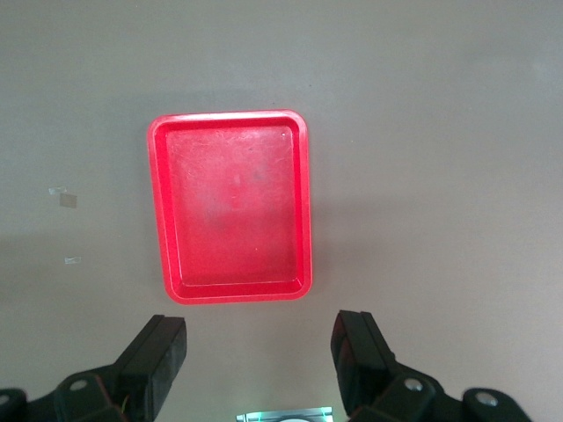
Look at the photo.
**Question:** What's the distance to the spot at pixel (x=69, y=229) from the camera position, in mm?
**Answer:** about 617 mm

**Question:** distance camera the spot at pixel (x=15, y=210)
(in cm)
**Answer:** about 60.8 cm

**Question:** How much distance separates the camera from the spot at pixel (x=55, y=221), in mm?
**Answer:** about 613 mm

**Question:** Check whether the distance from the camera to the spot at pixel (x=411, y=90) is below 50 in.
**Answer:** yes

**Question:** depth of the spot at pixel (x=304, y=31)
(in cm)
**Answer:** about 55.6 cm

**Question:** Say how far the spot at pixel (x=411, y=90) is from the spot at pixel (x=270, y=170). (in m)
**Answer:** about 0.276 m

